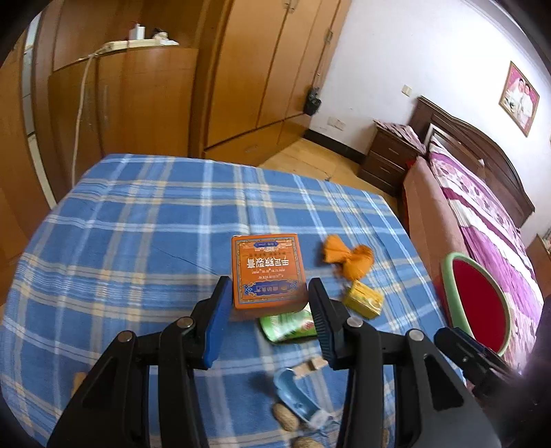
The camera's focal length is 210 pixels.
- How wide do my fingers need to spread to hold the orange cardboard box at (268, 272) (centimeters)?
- 4.4 centimeters.
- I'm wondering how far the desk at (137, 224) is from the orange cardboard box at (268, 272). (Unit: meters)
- 0.180 meters.
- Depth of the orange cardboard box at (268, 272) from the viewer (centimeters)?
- 12.4 centimeters.
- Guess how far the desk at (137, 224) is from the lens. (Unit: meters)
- 0.211 meters.
